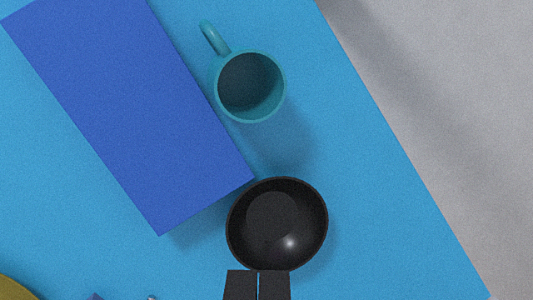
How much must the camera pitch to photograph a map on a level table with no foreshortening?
19°

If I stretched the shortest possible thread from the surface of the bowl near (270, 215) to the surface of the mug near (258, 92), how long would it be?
2.8 inches

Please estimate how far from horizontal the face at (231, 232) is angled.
57°

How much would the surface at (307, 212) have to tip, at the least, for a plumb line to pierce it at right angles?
44°

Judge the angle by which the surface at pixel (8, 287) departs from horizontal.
20°

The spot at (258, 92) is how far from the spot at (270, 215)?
5.5 inches

